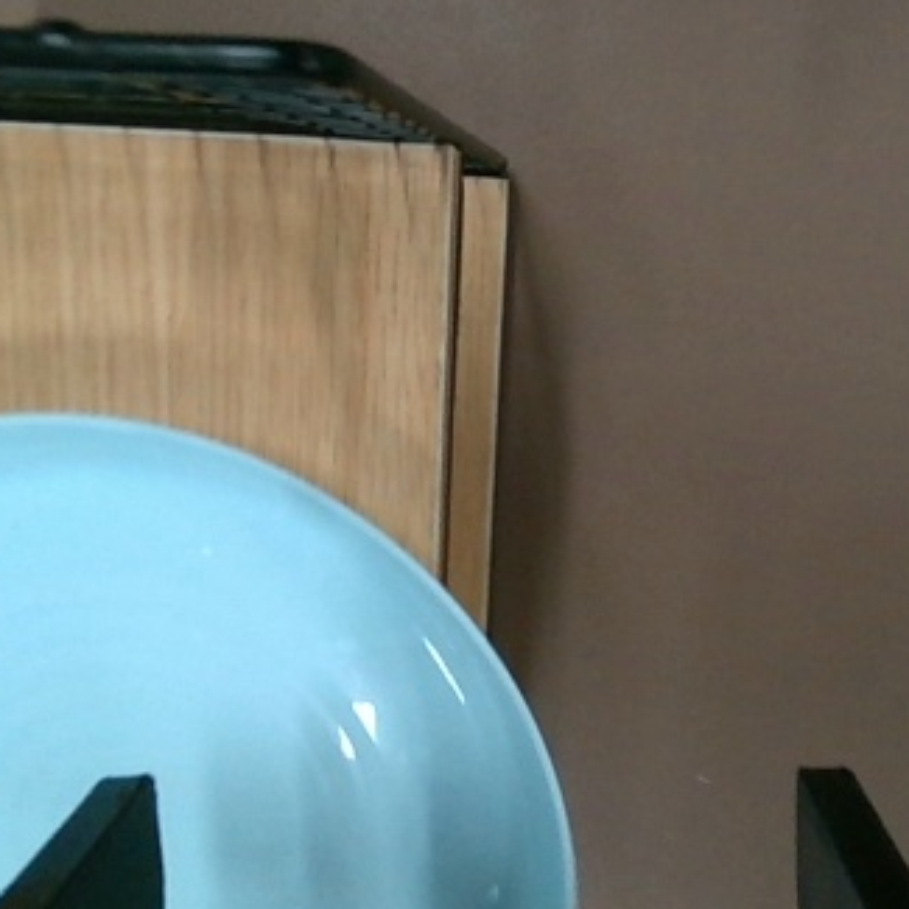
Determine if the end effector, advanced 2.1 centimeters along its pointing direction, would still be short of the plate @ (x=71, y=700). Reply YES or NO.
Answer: YES
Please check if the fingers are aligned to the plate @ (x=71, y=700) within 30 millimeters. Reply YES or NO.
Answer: NO
